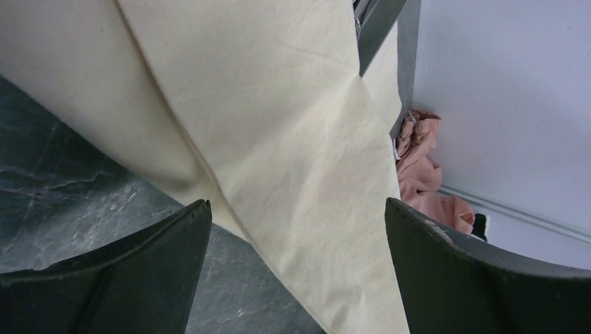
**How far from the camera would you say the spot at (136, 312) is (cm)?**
The spot at (136, 312) sits about 8.1 cm away.

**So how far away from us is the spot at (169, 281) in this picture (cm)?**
It's roughly 10.1 cm from the lens.

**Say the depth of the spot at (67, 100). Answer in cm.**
The depth is 10.6 cm.

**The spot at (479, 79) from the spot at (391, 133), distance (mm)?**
Looks like 188 mm.

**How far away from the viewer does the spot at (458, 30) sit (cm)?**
Approximately 49.6 cm.

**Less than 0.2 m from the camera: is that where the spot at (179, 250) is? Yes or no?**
Yes.

